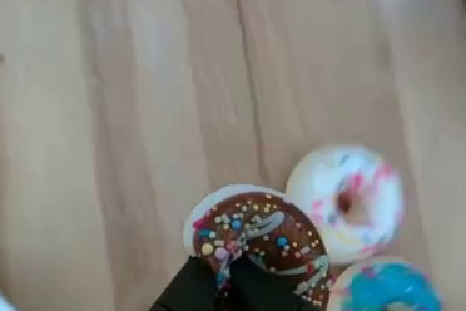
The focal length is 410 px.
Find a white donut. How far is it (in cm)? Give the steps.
Pixel: (345, 186)
Opposite edges: (320, 149), (382, 245)
Apparent size = sqrt((382 - 320)^2 + (245 - 149)^2) = 114 px
True size ≈ 4.7 cm
Depth = focal length * true size / apparent size = 410 * 4.7 / 114 = 16.9 cm
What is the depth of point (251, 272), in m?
0.090
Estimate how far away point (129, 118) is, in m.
0.187
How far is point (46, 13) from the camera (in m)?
0.187
